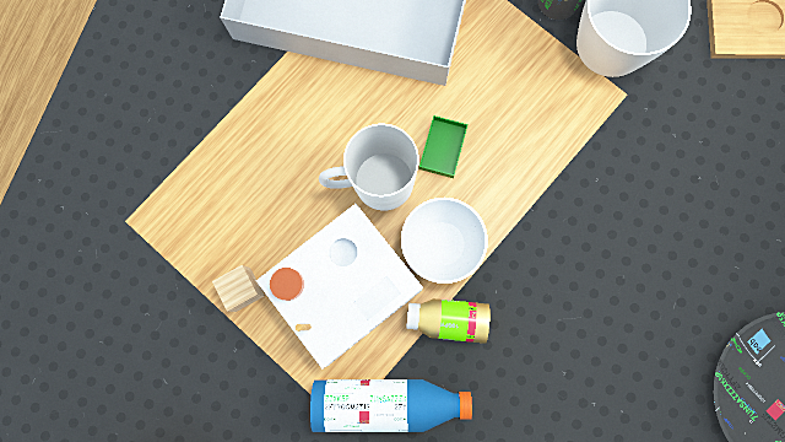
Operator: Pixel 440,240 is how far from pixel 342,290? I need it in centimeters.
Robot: 14 cm.
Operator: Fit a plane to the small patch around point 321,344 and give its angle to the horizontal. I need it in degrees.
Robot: 0 degrees.
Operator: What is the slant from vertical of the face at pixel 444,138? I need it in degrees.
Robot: 90 degrees.
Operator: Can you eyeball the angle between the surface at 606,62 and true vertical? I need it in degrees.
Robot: 8 degrees.
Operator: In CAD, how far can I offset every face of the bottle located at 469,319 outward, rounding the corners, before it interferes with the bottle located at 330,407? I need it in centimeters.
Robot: 5 cm.
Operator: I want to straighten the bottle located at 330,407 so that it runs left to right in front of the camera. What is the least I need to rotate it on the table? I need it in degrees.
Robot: 0 degrees.
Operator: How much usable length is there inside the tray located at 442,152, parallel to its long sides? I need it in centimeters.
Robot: 7 cm.
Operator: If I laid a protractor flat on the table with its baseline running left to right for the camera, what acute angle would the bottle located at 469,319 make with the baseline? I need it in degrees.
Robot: 6 degrees.
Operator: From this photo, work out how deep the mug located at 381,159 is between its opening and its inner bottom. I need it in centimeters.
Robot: 10 cm.
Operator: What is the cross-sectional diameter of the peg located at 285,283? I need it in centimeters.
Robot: 4 cm.
